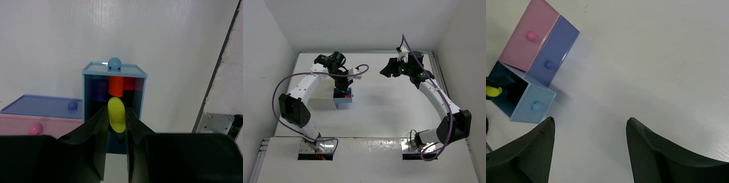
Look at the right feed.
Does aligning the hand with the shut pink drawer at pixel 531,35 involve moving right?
no

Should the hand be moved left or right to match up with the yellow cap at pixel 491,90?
left

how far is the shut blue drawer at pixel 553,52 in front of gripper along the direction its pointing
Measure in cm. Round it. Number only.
31

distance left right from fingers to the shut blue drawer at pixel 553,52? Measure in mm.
left by 94

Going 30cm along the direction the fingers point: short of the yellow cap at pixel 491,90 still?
no

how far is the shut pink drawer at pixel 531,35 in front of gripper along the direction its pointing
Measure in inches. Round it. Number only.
11

